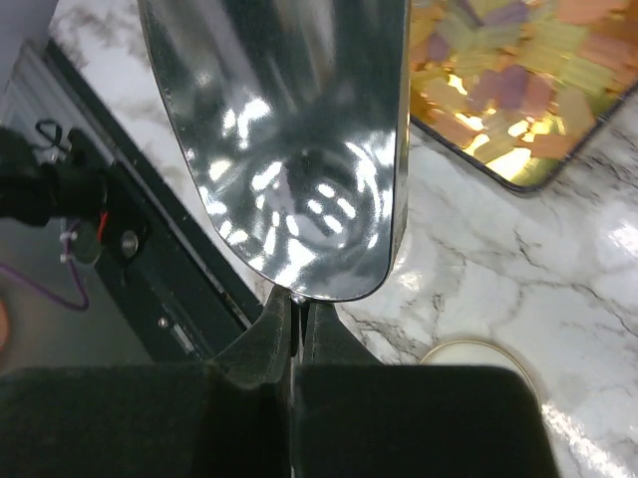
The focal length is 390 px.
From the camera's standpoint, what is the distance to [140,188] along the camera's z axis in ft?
1.49

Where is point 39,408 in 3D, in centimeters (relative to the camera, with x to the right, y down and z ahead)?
(-2.3, 1.3, 3.1)

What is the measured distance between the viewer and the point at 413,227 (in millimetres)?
298

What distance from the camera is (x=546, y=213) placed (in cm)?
25.5

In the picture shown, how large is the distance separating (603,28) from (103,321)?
1.838 feet

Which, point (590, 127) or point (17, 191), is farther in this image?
point (17, 191)

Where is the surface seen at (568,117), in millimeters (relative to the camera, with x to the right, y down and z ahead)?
(151, -76, 236)

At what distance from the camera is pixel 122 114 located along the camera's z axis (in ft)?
1.53

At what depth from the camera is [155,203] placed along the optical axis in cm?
44.0

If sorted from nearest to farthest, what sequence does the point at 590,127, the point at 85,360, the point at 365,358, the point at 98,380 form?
the point at 98,380
the point at 365,358
the point at 590,127
the point at 85,360

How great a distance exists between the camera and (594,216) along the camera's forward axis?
9.53 inches

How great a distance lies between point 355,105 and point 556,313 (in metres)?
0.23

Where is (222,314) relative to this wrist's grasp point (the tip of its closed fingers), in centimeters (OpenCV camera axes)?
(-9.4, 5.4, 24.6)

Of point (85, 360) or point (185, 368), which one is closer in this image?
point (185, 368)

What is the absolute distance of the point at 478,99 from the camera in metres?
0.26

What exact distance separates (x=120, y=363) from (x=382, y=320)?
0.35m

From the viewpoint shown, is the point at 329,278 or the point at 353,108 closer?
the point at 353,108

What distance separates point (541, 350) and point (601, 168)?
4.80 inches

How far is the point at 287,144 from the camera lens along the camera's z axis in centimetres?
10.7

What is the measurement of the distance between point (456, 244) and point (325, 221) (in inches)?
7.69

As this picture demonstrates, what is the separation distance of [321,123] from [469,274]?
214 millimetres

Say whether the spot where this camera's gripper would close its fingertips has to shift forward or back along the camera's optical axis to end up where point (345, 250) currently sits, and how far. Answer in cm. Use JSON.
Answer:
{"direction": "back", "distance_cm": 3.6}

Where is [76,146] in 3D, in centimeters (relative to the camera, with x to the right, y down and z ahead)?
(-32.0, -12.3, 50.5)

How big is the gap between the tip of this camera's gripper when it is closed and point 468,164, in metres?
0.18

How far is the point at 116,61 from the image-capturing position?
46.8 cm

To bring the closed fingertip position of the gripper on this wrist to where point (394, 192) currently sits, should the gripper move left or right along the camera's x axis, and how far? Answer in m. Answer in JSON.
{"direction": "right", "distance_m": 0.025}

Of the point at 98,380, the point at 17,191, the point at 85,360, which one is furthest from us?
the point at 85,360
